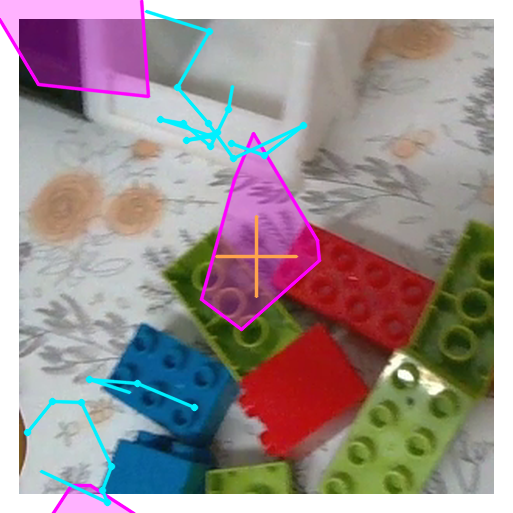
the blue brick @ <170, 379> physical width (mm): 32
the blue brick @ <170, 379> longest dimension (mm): 50
